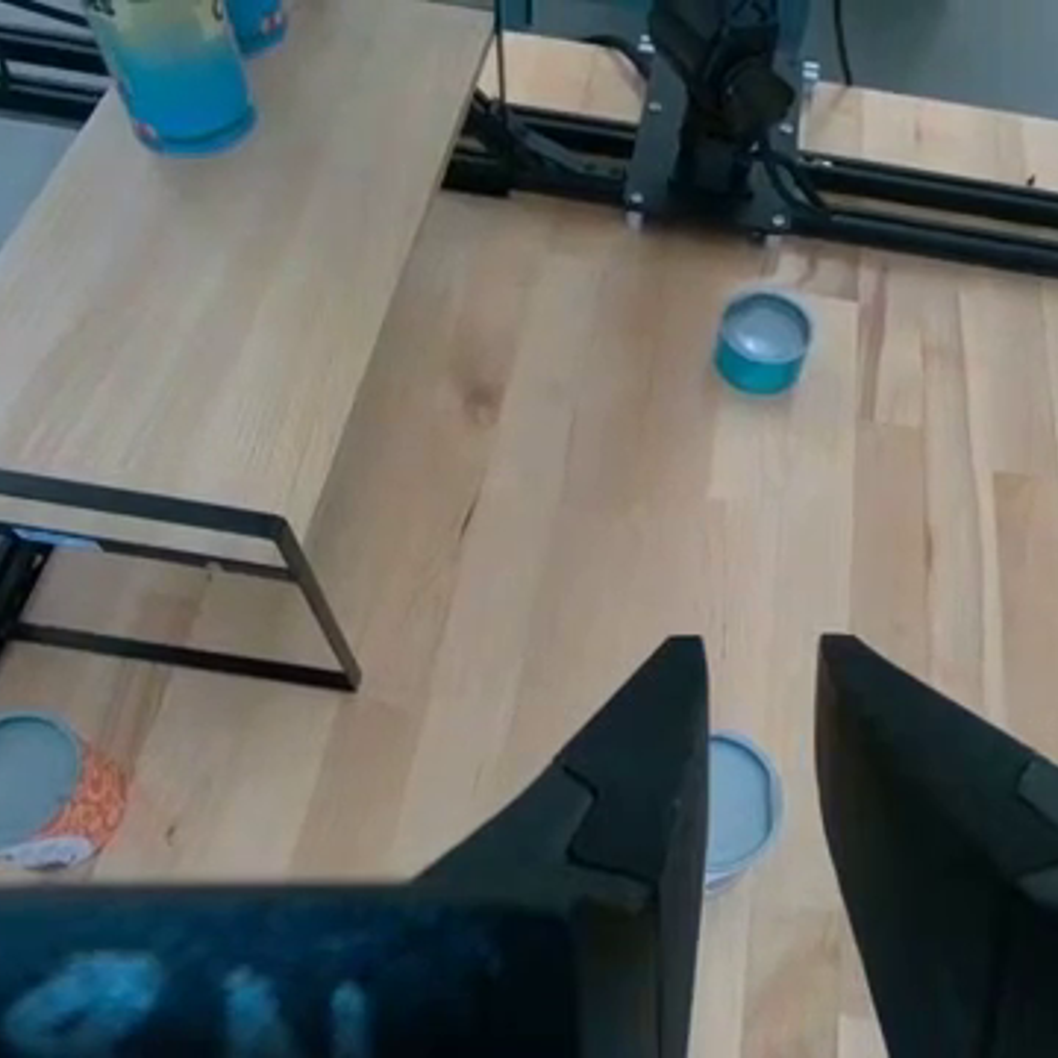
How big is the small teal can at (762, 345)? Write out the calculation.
Physical size ≈ 7.3 cm
Edges: (753, 393), (773, 292)
Size in pixels = √((773 − 753)² + (393 − 292)²) = 103 px
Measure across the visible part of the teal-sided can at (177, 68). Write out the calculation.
Physical size ≈ 6.3 cm
Edges: (118, 86), (239, 50)
Size in pixels = √((239 − 118)² + (86 − 50)²) = 126 px
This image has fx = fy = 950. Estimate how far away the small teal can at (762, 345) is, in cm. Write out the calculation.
Distance = focal length × physical size / size in pixels = 950 × 7.3 / 103 = 67.3 cm
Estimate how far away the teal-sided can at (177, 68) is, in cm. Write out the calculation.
Distance = focal length × physical size / size in pixels = 950 × 6.3 / 126 = 47.5 cm
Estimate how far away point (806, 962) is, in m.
0.476
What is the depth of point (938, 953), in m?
0.071
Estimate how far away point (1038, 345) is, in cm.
70.1
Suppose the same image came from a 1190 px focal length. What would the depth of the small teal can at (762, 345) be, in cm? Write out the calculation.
Distance = focal length × physical size / size in pixels = 1190 × 7.3 / 103 = 84.3 cm
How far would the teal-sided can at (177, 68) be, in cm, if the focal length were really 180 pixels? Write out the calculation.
Distance = focal length × physical size / size in pixels = 180 × 6.3 / 126 = 9.0 cm
